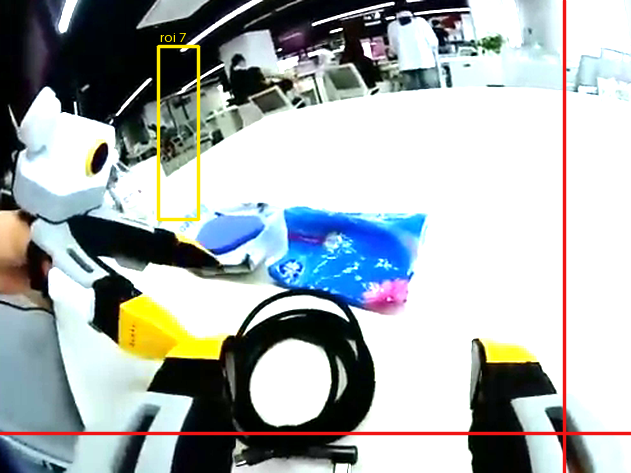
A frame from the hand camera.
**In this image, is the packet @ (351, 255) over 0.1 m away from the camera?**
yes

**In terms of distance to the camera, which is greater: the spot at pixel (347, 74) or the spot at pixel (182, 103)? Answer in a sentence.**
Between the spot at pixel (347, 74) and the spot at pixel (182, 103), the object deeper in the scene is the spot at pixel (182, 103).

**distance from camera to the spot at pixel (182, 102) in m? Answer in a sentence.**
Seen from the camera, the spot at pixel (182, 102) lies at a depth of 4.7 m.

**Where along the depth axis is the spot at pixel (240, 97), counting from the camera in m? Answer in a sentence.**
The spot at pixel (240, 97) has a depth from the camera of 3.1 m.

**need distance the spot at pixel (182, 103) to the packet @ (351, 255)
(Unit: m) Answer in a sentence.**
The straight-line distance between the spot at pixel (182, 103) and the packet @ (351, 255) is 6.0 m.

